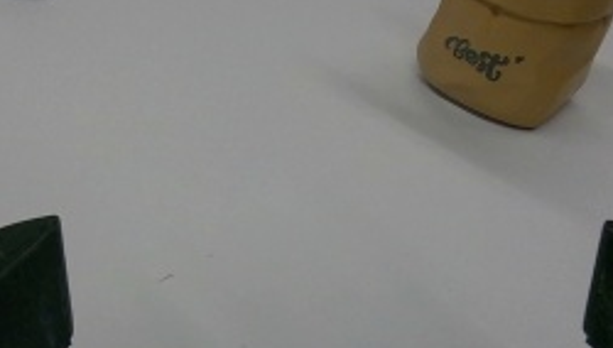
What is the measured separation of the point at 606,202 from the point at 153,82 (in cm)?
23.1

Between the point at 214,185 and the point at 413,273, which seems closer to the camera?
the point at 413,273

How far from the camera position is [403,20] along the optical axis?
0.352 m

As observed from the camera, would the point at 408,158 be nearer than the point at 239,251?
No

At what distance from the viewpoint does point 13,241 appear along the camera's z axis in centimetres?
7.7

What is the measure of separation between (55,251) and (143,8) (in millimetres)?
305

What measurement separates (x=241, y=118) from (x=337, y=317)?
12.2 centimetres

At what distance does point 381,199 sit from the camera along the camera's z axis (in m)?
0.234

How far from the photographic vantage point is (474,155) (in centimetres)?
25.9

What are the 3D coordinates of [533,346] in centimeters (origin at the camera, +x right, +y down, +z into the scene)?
(7.9, 6.0, 18.6)

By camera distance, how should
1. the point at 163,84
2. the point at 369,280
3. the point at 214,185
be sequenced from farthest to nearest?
1. the point at 163,84
2. the point at 214,185
3. the point at 369,280

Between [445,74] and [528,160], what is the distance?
2.37 inches

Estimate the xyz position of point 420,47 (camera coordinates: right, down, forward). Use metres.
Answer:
(0.061, -0.068, 0.294)

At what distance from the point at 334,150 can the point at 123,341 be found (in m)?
0.129

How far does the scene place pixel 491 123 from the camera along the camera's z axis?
10.90 inches

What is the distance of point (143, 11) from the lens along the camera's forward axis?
34.9 centimetres

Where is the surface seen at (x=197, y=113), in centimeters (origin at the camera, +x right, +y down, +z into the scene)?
(-5.6, -3.1, 27.3)

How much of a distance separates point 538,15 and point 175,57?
190 mm

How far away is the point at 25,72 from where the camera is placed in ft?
0.967

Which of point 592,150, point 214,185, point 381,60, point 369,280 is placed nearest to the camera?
point 369,280

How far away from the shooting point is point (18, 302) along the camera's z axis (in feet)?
0.233

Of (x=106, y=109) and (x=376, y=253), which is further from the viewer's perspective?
(x=106, y=109)

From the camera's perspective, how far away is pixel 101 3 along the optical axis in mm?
356
